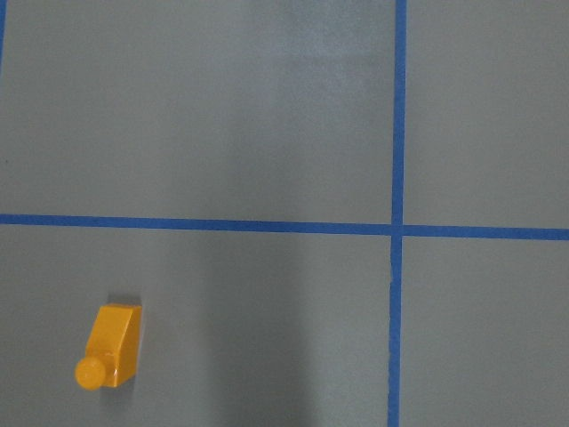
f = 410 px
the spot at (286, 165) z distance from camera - 38 centimetres
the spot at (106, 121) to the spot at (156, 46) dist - 9 centimetres
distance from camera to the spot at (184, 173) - 39 centimetres
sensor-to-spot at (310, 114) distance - 38 centimetres
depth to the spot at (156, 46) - 40 centimetres
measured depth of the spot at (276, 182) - 38 centimetres
